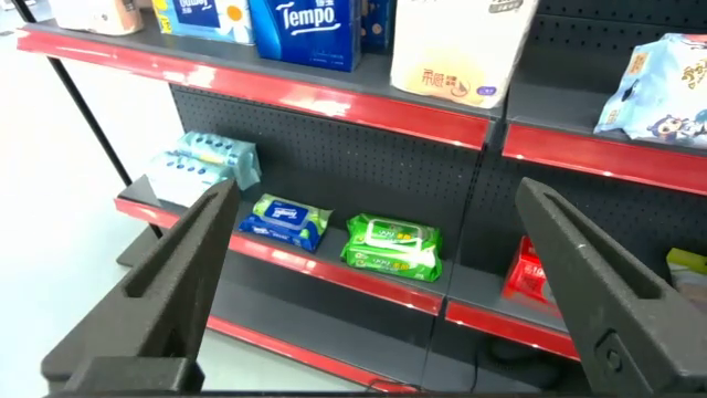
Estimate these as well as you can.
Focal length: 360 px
depth to the spot at pixel 460,305:
68.5 cm
measured depth of the spot at pixel 235,324:
98.8 cm
camera depth of the spot at pixel 397,222:
73.3 cm
the spot at pixel 53,40 distance to camera:
59.7 cm
sensor-to-spot at pixel 514,222 distance:
80.9 cm
